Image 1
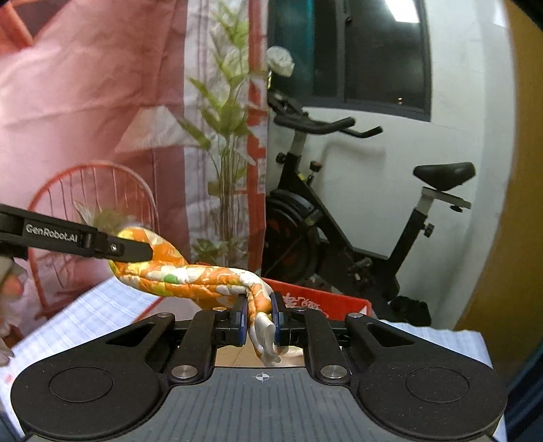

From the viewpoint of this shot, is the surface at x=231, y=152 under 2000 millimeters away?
Yes
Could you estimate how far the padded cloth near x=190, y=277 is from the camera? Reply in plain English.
Around 153 millimeters.
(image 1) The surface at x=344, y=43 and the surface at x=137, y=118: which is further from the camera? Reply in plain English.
the surface at x=344, y=43
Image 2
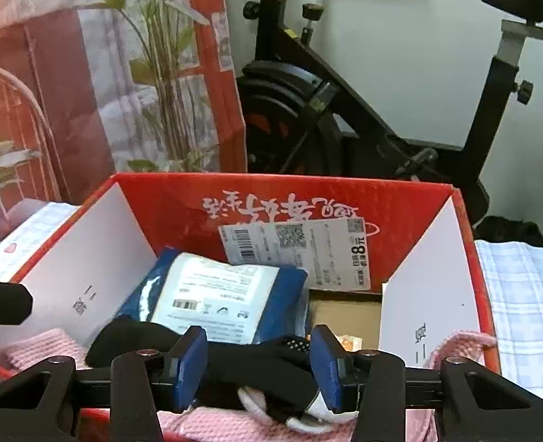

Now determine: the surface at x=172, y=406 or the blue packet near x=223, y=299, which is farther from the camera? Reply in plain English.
My answer is the blue packet near x=223, y=299.
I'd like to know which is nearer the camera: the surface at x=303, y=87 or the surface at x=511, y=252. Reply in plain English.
Pretty sure it's the surface at x=511, y=252.
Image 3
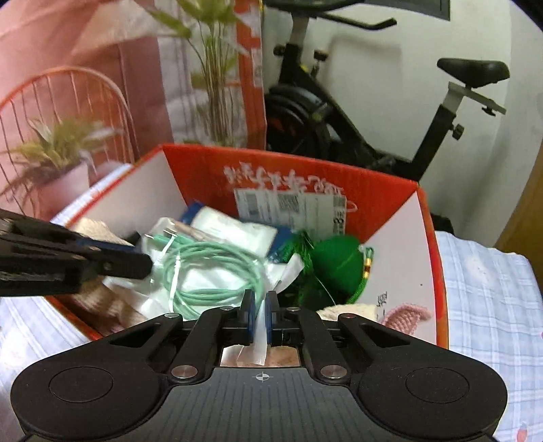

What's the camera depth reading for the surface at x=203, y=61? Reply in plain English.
591 millimeters, roughly.
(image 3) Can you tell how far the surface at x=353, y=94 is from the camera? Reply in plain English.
938 millimeters or so.
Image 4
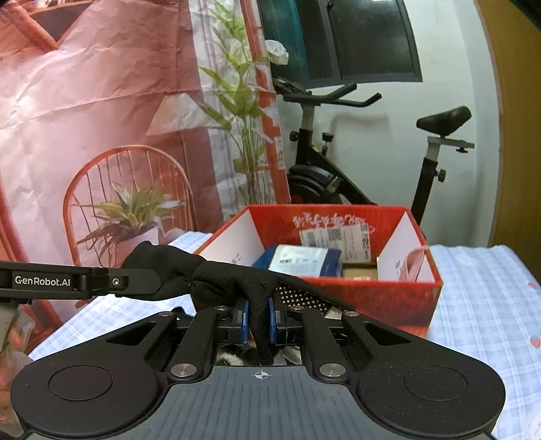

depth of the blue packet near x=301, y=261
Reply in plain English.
Roughly 407 millimeters.
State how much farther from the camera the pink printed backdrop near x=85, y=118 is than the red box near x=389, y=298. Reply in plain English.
Depth difference is 251 millimeters.
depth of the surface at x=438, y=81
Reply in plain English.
Depth: 793 millimeters.
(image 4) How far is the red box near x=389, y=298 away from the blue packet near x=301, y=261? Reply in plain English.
196 millimeters
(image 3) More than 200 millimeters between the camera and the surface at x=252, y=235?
Yes
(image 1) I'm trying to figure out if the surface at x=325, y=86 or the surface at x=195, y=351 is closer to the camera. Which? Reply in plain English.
The surface at x=195, y=351, I think.
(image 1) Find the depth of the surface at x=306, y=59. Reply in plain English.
Around 1278 millimeters.
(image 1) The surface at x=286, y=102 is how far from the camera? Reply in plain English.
That's 1032 millimeters.
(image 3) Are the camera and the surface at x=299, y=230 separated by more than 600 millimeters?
No
